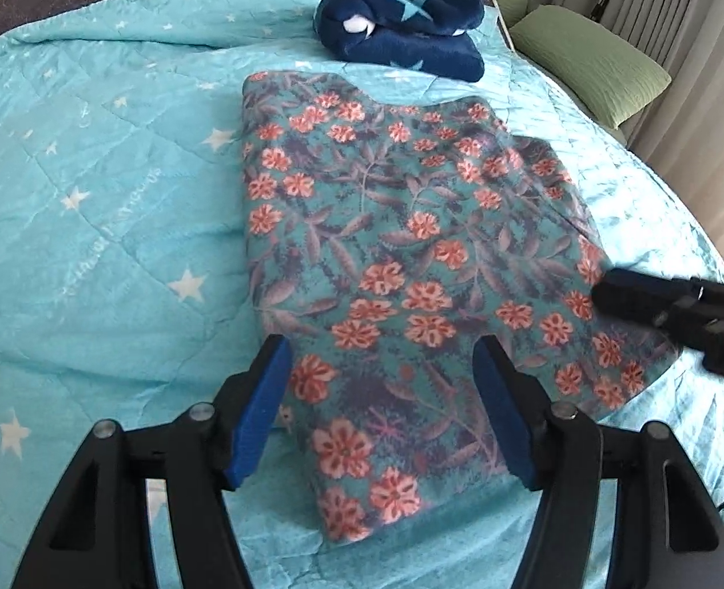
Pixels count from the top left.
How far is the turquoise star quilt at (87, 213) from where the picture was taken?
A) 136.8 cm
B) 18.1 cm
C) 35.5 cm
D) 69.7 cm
B
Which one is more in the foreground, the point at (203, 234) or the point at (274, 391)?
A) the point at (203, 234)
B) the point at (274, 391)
B
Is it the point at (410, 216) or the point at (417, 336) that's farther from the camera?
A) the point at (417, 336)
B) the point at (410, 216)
B
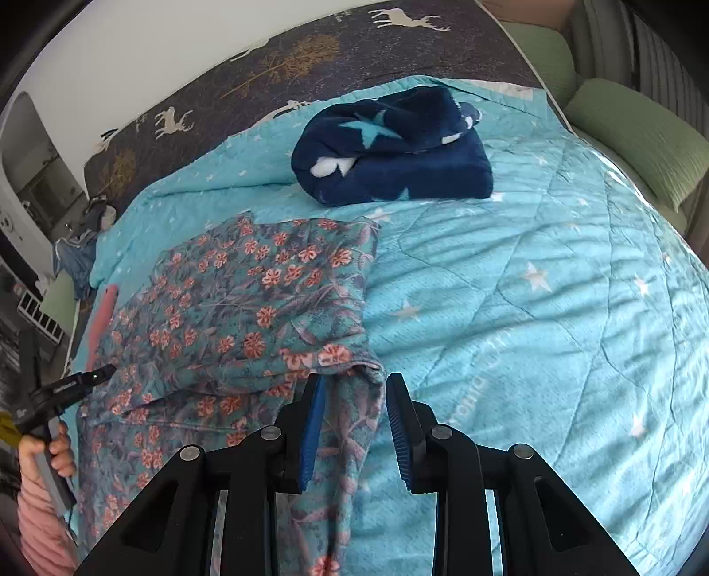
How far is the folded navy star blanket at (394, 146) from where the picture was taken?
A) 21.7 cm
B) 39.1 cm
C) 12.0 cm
A
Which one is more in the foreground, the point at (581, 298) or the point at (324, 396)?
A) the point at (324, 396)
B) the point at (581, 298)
A
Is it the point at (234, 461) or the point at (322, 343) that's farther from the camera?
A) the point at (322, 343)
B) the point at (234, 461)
A
